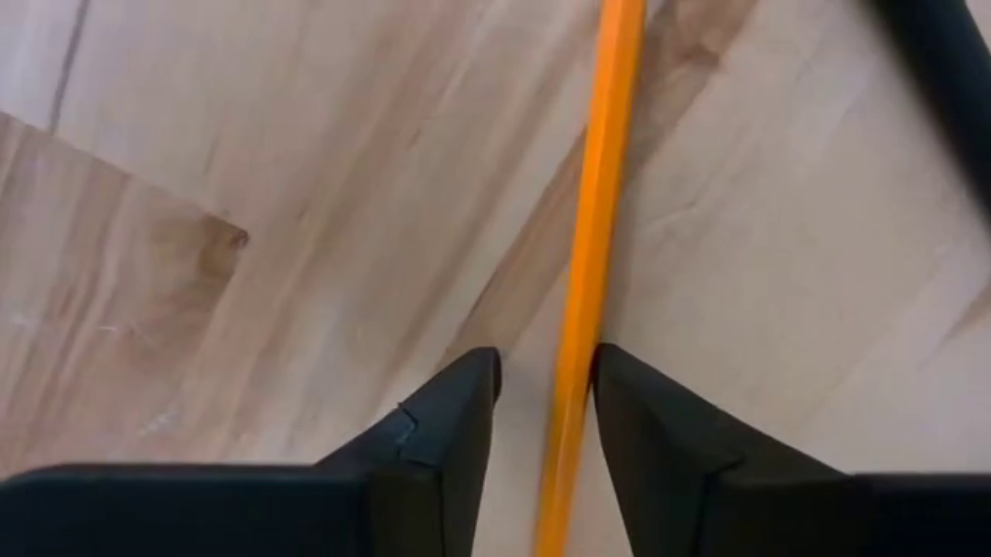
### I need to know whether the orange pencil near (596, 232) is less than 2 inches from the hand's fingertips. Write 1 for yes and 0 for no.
1

